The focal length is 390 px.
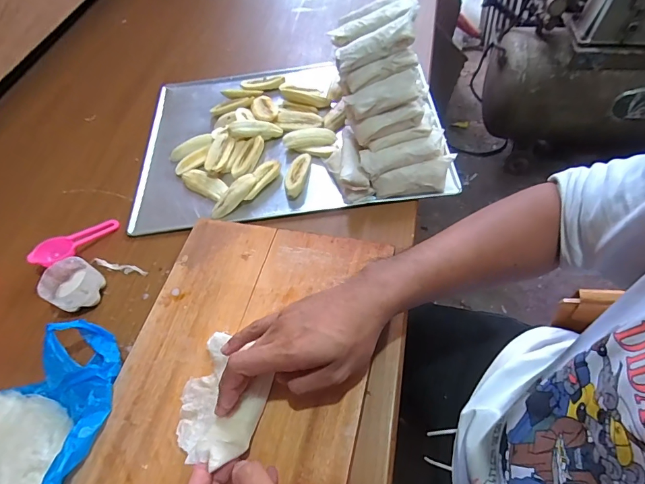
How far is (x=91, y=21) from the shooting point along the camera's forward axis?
0.939m

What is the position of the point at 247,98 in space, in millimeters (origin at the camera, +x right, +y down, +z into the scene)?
(-122, -235, 650)

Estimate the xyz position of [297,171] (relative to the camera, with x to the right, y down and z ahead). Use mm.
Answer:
(-33, -99, 548)

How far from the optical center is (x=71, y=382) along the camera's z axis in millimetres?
407

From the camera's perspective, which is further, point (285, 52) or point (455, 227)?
point (285, 52)

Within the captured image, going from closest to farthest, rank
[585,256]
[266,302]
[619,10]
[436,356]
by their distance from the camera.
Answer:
[585,256] → [266,302] → [436,356] → [619,10]

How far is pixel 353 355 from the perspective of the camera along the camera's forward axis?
325 millimetres

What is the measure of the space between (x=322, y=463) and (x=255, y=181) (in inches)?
14.10

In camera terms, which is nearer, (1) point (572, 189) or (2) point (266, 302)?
(1) point (572, 189)

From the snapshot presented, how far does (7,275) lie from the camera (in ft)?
1.791

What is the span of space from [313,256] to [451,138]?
133.9 centimetres

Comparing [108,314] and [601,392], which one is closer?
[601,392]

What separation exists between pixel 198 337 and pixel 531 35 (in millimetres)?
1313

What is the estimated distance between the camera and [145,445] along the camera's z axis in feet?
1.213

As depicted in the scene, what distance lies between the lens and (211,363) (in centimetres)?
40.4

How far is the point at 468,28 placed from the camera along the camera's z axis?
1.937 m

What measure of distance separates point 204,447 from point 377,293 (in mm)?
189

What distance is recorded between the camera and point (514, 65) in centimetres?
115.6

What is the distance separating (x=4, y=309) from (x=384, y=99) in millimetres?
539

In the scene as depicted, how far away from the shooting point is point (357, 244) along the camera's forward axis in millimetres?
458

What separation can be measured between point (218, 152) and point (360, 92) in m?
0.230

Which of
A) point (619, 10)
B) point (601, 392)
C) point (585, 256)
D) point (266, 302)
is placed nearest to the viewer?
point (601, 392)

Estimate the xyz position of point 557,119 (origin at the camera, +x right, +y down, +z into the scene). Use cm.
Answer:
(79.2, -41.0, 125.9)
